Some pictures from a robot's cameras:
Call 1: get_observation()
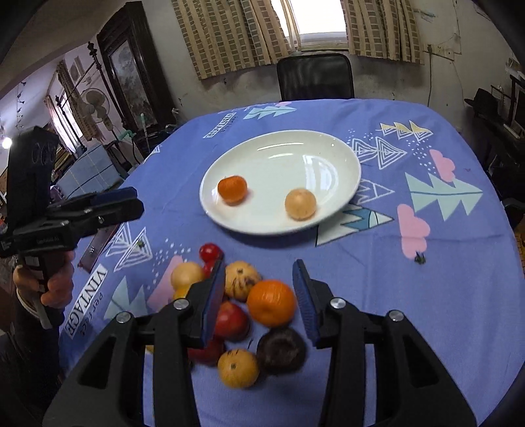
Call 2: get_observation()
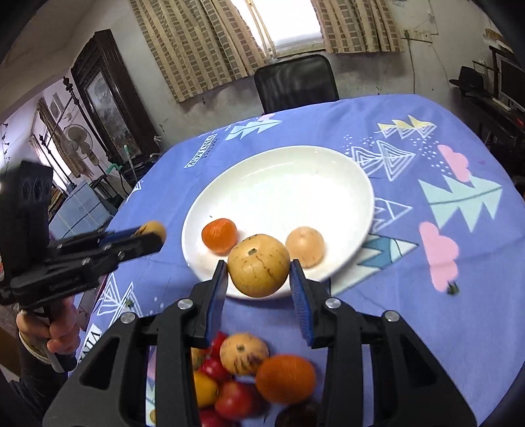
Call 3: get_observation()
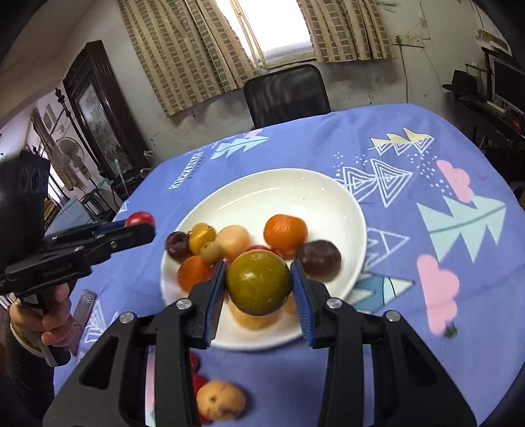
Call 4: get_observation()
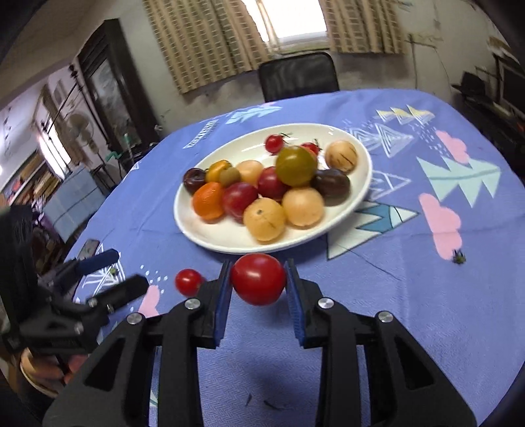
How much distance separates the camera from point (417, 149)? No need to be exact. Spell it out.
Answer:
Two hundred twenty-seven millimetres.
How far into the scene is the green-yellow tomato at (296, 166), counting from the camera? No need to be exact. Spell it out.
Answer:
One hundred seventy-five millimetres.
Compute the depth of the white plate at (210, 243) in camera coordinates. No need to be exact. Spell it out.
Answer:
One hundred eighty-two millimetres.
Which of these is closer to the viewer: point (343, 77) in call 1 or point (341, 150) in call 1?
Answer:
Point (341, 150) in call 1.
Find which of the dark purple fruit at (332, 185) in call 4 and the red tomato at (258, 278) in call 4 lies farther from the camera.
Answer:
The dark purple fruit.
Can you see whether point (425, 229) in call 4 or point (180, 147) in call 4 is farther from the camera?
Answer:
Point (180, 147) in call 4.
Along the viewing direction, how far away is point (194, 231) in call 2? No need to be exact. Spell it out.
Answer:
Two hundred seventy-nine millimetres.
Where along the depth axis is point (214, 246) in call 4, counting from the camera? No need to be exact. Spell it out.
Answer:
One hundred seventy-five millimetres.
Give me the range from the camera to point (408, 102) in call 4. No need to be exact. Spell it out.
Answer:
Three hundred seventeen millimetres.
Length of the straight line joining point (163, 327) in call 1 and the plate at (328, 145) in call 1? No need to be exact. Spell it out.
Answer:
Three hundred fifty-eight millimetres.
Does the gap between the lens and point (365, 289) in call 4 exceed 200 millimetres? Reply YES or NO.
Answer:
NO.
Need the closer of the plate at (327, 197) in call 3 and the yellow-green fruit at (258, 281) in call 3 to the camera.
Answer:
The yellow-green fruit.
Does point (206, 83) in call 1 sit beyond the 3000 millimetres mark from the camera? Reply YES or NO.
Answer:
NO.
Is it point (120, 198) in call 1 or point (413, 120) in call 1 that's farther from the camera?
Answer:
Point (413, 120) in call 1.
